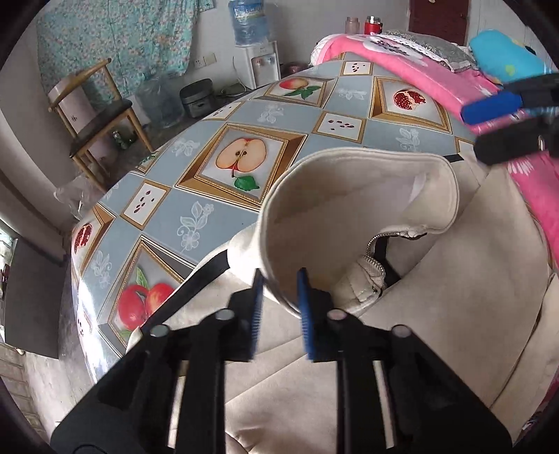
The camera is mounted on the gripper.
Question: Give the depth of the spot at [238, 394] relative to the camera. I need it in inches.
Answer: 4.3in

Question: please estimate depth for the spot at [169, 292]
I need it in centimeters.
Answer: 18.0cm

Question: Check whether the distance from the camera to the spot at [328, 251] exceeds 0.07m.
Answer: Yes

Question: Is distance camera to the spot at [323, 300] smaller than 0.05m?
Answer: No

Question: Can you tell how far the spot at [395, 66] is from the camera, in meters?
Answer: 0.337m

